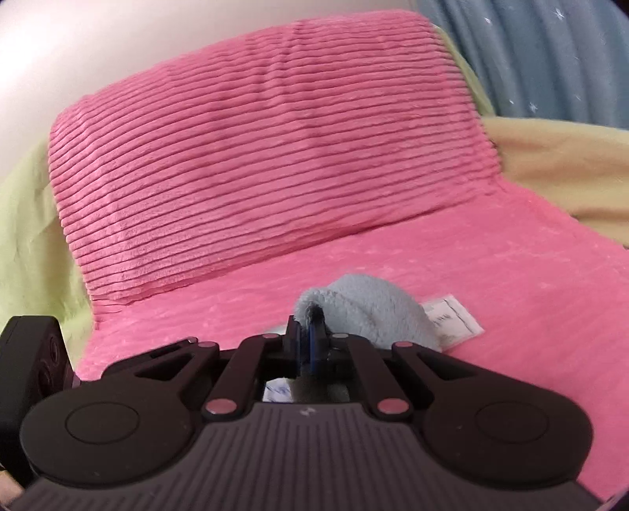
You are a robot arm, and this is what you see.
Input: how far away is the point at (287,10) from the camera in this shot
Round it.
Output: Roughly 54 cm.
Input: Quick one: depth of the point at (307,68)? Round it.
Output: Somewhere near 45 cm.
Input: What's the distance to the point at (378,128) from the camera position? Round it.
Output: 48 cm or so.
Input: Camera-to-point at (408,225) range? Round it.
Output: It's about 47 cm away.
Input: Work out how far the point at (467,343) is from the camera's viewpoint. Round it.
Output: Its depth is about 22 cm.
